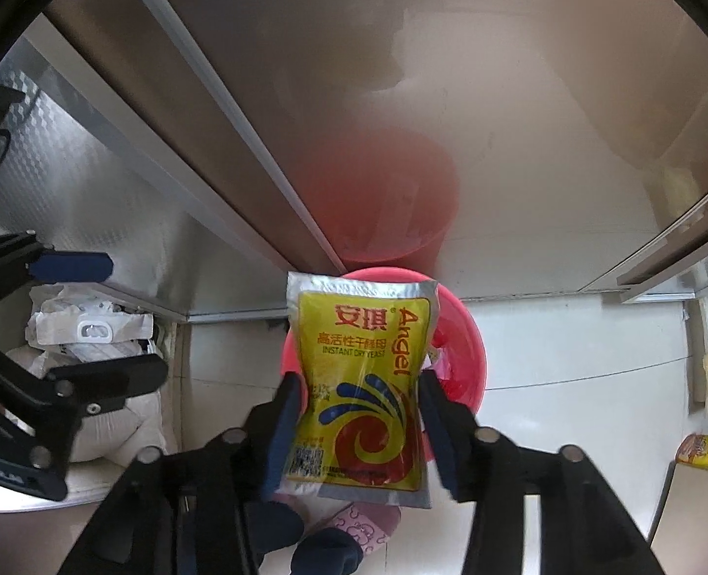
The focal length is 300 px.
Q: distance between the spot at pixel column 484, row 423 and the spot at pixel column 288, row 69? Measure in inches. 20.5 inches
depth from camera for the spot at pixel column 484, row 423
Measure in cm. 43.2 centimetres
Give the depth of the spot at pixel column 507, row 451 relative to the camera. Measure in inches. 2.5 inches
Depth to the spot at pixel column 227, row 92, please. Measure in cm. 10.9 centimetres
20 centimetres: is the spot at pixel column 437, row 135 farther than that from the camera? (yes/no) No
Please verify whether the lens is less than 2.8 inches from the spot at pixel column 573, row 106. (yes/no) No
